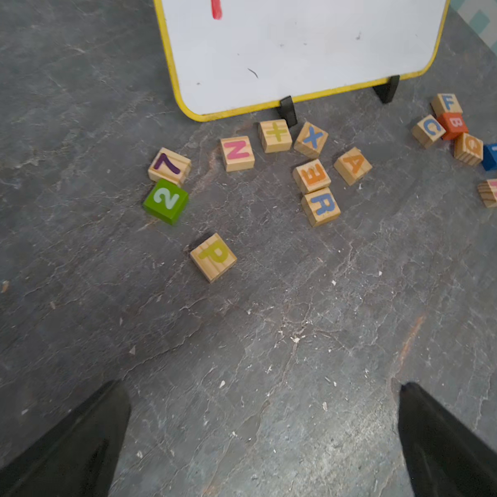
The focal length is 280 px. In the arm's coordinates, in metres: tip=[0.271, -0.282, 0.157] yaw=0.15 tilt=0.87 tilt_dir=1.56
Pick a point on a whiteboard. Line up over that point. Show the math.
Whiteboard: at (303, 49)
Where the gripper would land: (227, 377)
Gap right in the image ≈ 0.059 m
Gap up in the image ≈ 0.290 m
Image right, in the arm's axes = (cos(yaw), sin(yaw)) = (cos(0.15), sin(0.15)) = (0.989, 0.149)
Image up, in the arm's axes = (-sin(yaw), cos(yaw)) = (-0.149, 0.989)
Move = gap right × image right + gap up × image up = 0.059 × (0.989, 0.149) + 0.290 × (-0.149, 0.989) = (0.015, 0.296) m
Target = tip + move = (0.271, -0.282) + (0.015, 0.296) = (0.286, 0.014) m
Distance to move = √(0.015² + 0.296²) = 0.296 m
Lined up to begin with (within 0.02 m)? 0.296 ≥ 0.02, so no
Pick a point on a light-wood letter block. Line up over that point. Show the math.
Light-wood letter block: at (237, 149)
Where the gripper would land: (227, 377)
Gap right in the image ≈ -0.001 m
Gap up in the image ≈ 0.201 m
Image right, in the arm's axes = (cos(yaw), sin(yaw)) = (cos(0.15), sin(0.15)) = (0.989, 0.149)
Image up, in the arm's axes = (-sin(yaw), cos(yaw)) = (-0.149, 0.989)
Move = gap right × image right + gap up × image up = -0.001 × (0.989, 0.149) + 0.201 × (-0.149, 0.989) = (-0.031, 0.199) m
Target = tip + move = (0.271, -0.282) + (-0.031, 0.199) = (0.240, -0.083) m
Distance to move = √((-0.031)² + 0.199²) = 0.201 m
Lined up to begin with (within 0.02 m)? 0.201 ≥ 0.02, so no
